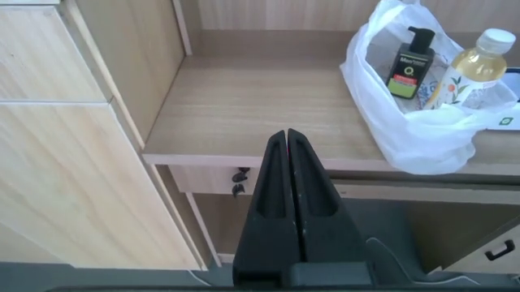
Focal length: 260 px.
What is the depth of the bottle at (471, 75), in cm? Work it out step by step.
Physical size: about 5.9 cm
Opposite edges: (455, 58), (485, 89)
Size in pixels = sqrt((485 - 455)^2 + (89 - 58)^2) = 43 px
Depth = focal length * physical size / size in pixels = 260 * 5.9 / 43 = 35.7 cm
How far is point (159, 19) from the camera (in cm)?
46.3
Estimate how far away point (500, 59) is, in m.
0.355
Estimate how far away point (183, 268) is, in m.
0.797
